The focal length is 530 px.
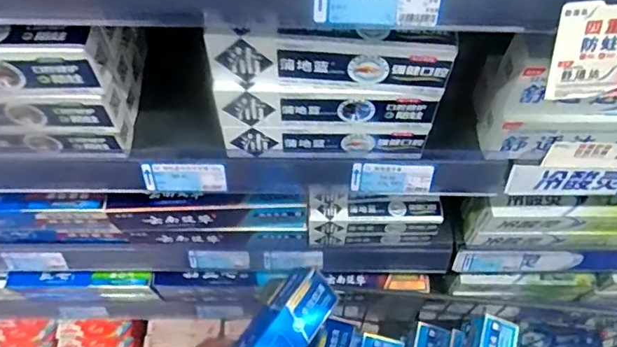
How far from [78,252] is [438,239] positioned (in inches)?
19.89

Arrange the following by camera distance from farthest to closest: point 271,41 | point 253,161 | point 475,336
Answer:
1. point 475,336
2. point 253,161
3. point 271,41

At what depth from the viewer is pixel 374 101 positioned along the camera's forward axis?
17.87 inches

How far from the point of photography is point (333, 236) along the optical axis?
69.2 centimetres

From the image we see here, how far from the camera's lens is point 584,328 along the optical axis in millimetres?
1034

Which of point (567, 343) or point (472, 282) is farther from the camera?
point (567, 343)

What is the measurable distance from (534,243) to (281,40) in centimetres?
48.5

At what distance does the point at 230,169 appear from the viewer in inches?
21.12

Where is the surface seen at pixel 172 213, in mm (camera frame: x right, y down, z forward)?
(-163, 48, 635)

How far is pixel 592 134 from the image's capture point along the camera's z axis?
49.6cm

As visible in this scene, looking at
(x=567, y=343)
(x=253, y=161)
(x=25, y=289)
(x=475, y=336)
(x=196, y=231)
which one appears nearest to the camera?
(x=253, y=161)

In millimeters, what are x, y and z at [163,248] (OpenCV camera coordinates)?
(-204, 107, 740)

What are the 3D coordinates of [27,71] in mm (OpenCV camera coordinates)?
(-214, -78, 412)

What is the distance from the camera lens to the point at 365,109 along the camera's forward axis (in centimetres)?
46.3

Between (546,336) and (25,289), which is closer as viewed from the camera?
(25,289)

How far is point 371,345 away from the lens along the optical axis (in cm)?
69.2

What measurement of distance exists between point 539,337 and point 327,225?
0.671 metres

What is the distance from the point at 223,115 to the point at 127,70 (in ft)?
0.349

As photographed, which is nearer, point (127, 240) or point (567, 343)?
point (127, 240)

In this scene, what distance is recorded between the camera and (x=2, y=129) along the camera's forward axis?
0.481 metres

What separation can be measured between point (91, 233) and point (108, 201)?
0.096 m

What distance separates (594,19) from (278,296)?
37.9 cm

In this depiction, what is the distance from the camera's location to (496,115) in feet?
1.614
